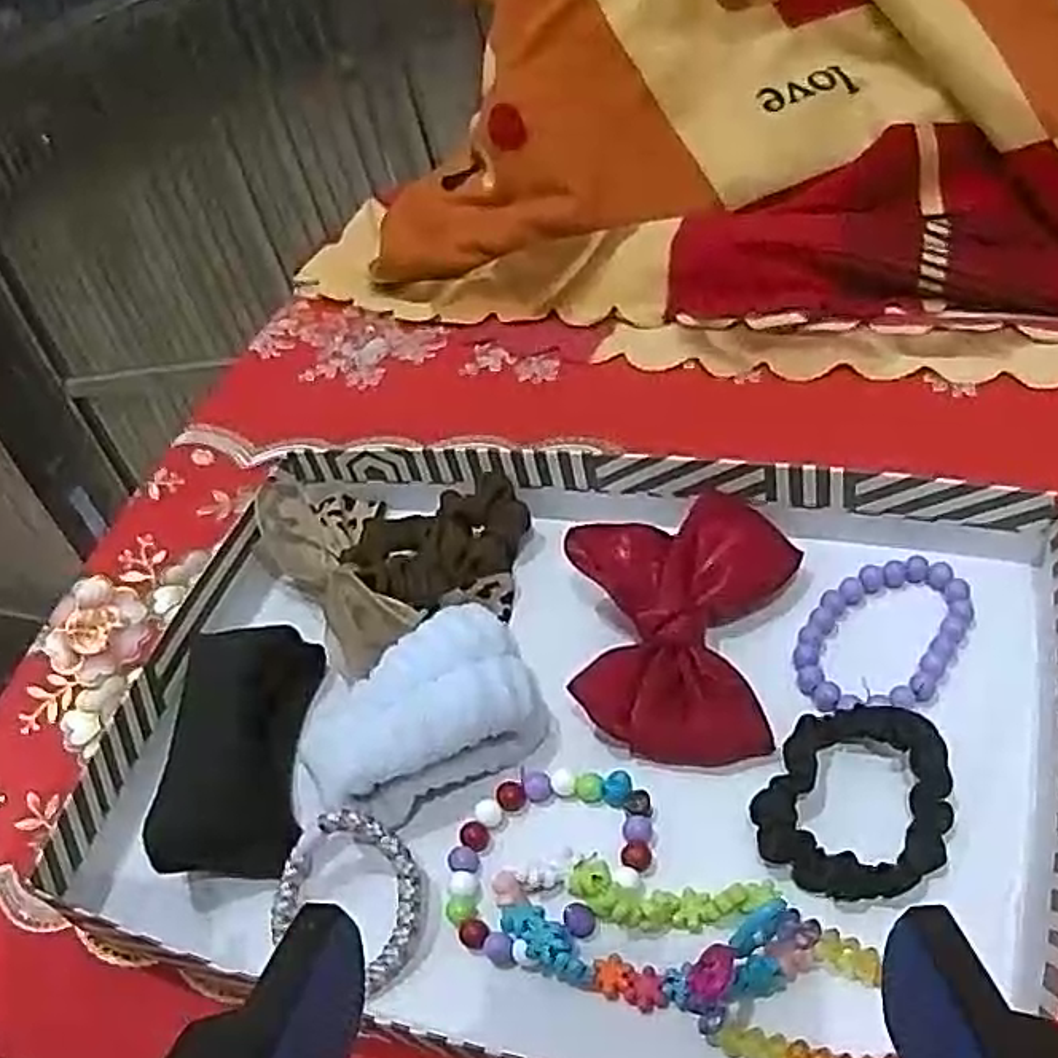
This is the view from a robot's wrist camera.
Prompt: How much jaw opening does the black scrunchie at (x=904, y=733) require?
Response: Width-wise, the black scrunchie at (x=904, y=733) comes in at 6.2 centimeters.

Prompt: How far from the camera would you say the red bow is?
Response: Relative to the camera, the red bow sits at a depth of 32.6 centimeters.

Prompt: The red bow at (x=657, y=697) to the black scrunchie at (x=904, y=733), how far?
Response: The Euclidean distance from the red bow at (x=657, y=697) to the black scrunchie at (x=904, y=733) measures 8.2 centimeters.

